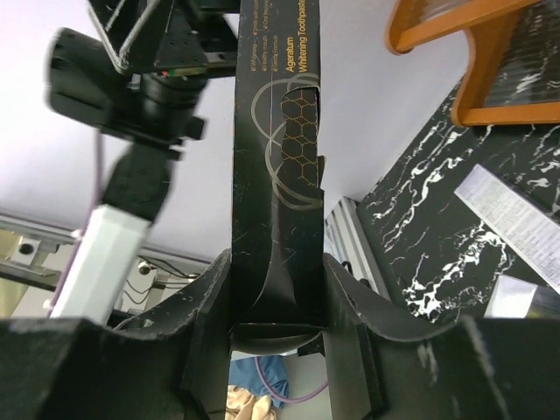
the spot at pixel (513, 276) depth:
36.3cm
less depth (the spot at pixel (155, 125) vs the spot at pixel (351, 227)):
The spot at pixel (155, 125)
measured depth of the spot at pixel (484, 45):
44.2cm
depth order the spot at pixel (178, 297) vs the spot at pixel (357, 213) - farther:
The spot at pixel (357, 213)
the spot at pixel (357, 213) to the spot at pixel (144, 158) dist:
46.4cm
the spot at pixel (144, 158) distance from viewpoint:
31.1cm
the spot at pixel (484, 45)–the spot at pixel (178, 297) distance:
51.5cm
